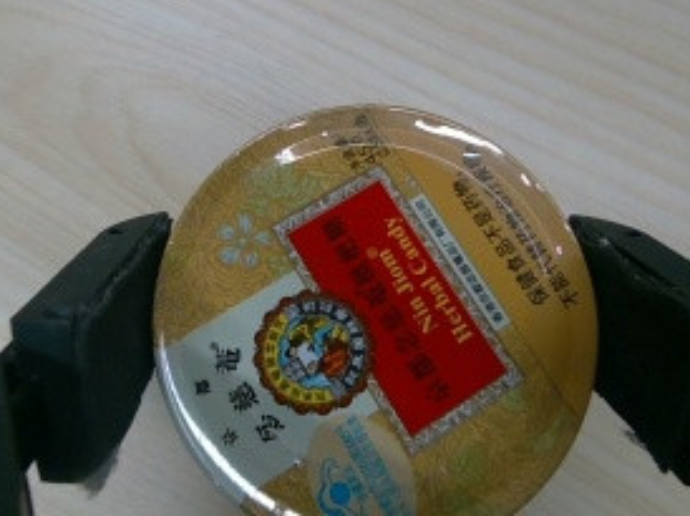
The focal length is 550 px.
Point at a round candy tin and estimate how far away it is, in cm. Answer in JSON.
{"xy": [376, 333], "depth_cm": 7.5}
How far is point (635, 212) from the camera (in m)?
0.157
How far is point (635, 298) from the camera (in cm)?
7.3
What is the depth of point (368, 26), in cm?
16.7
